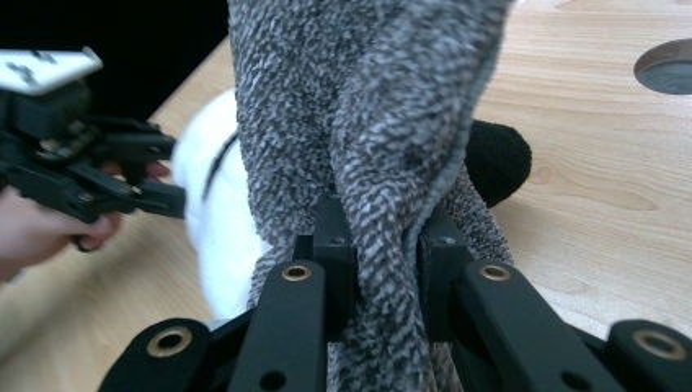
Query: depth of the surface at (x=487, y=110)
Use inches. Round it. Digits only.
Result: 11
Query: So how far is the surface at (x=297, y=200) from the surface at (x=487, y=110)? Use inches. Round it. Digits only.
Result: 8
Query: Depth estimate for the surface at (x=474, y=72), please. Use inches. Round it. Digits only.
Result: 3
Query: Next: the surface at (x=297, y=200) or the surface at (x=165, y=253), which is closer to the camera?
Result: surface at (x=297, y=200)
Query: Say which is nearer to the lens: the surface at (x=128, y=190) or the surface at (x=415, y=224).
Result: surface at (x=415, y=224)
Query: I need the actual distance from the surface at (x=415, y=224) to the surface at (x=165, y=253), not the on-screen one. Use inches. Round it. Digits only.
Result: 13
Query: How far away does the surface at (x=428, y=249) sit from the point where this was shot? Use inches. Round it. Digits only.
Result: 3
